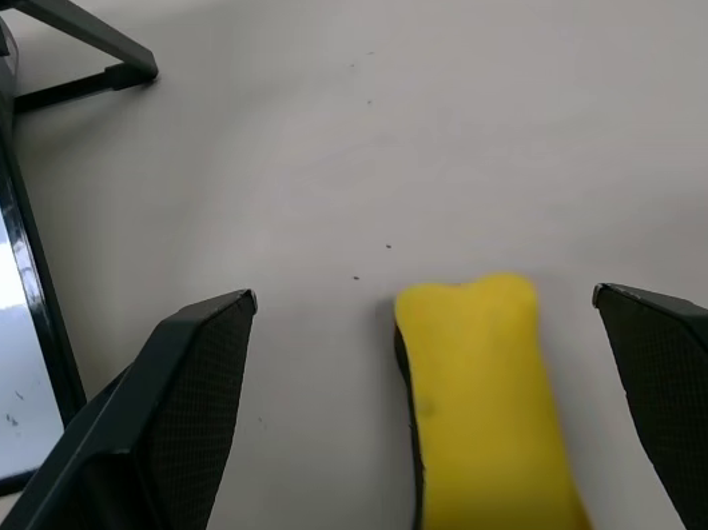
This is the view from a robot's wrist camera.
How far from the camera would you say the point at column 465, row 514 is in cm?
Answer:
10.7
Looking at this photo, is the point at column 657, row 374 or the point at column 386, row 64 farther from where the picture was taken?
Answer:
point at column 386, row 64
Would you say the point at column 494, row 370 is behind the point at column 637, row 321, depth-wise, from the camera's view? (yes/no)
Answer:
yes
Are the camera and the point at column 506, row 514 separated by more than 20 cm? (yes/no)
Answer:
no
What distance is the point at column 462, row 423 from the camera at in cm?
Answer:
11.4
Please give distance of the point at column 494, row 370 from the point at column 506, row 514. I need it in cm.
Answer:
3.0
